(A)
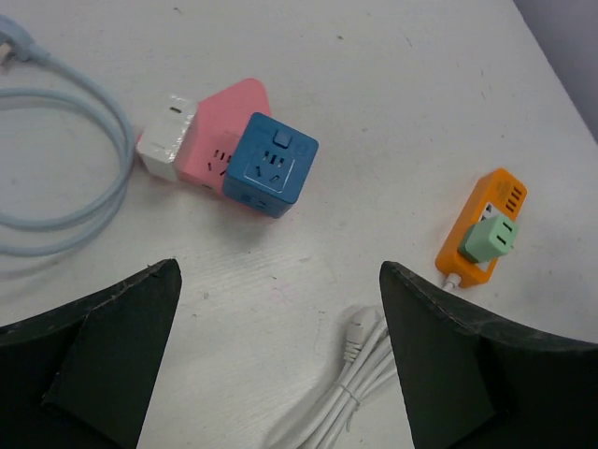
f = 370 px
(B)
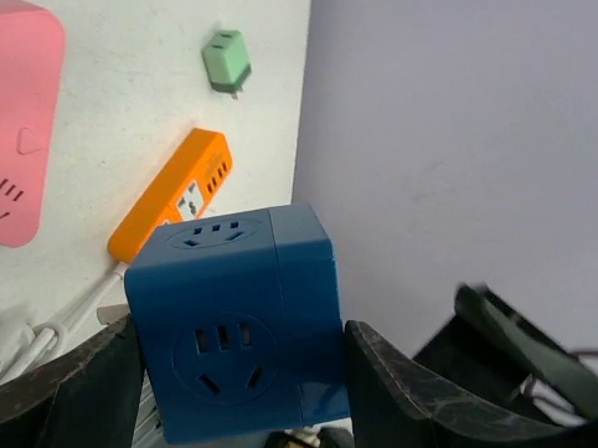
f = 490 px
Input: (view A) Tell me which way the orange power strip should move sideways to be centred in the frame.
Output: left
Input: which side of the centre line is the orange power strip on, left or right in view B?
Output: left
